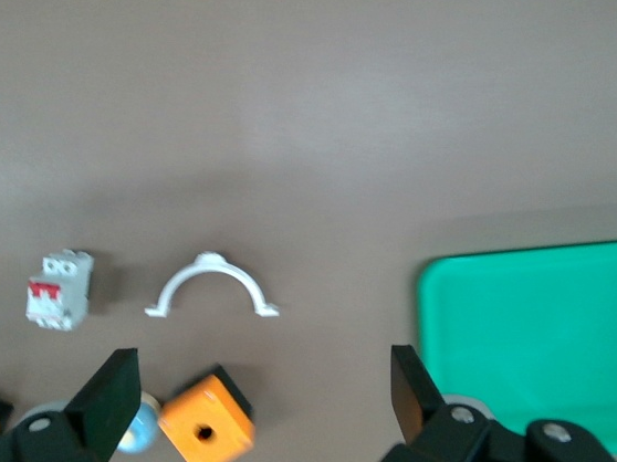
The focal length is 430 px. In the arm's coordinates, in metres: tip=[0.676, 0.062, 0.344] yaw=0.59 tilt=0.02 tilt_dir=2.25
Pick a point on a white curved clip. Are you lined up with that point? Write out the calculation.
White curved clip: pixel (208, 262)
Going straight down, the gripper lands at: (282, 221)
Gap right in the image ≈ -0.086 m
Gap up in the image ≈ -0.044 m
Image right, in the arm's axes = (cos(yaw), sin(yaw)) = (cos(0.59), sin(0.59)) = (0.831, 0.556)
Image up, in the arm's axes = (-sin(yaw), cos(yaw)) = (-0.556, 0.831)
Move = gap right × image right + gap up × image up = -0.086 × (0.831, 0.556) + (-0.044) × (-0.556, 0.831) = (-0.047, -0.084) m
New position = tip + move = (0.676, 0.062) + (-0.047, -0.084) = (0.629, -0.022) m
Length of the move = √((-0.047)² + (-0.084)²) = 0.096 m
Lined up (within 0.02 m)? 0.096 ≥ 0.02, so no
